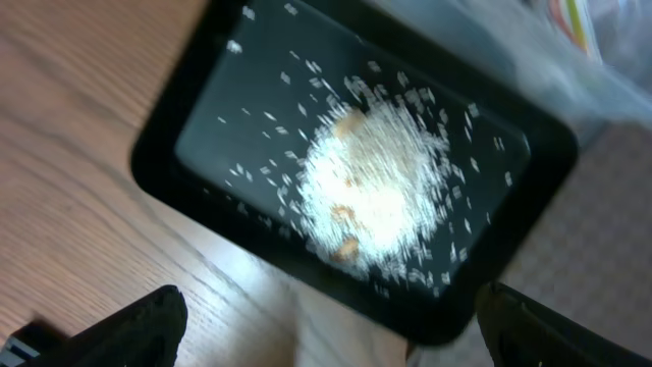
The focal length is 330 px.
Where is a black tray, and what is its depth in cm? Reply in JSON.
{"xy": [194, 144], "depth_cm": 26.5}
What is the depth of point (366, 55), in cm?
25.3
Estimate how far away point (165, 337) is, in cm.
8.7
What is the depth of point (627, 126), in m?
0.256
